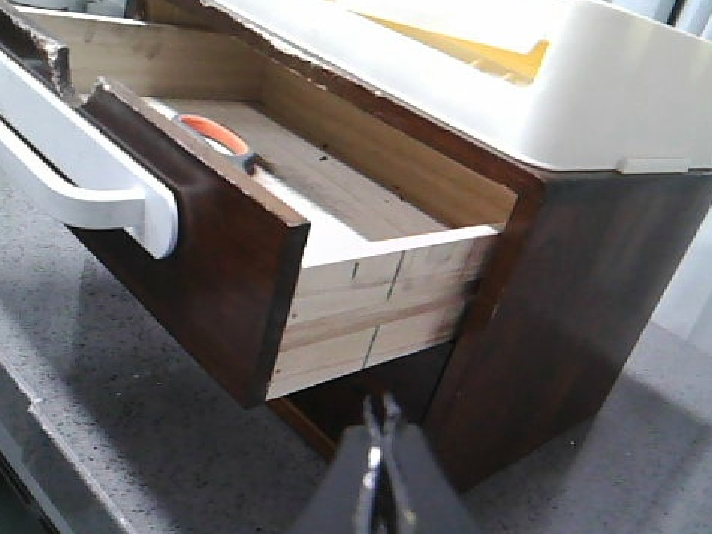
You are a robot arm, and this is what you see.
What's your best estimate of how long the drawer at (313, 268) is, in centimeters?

27.7 cm

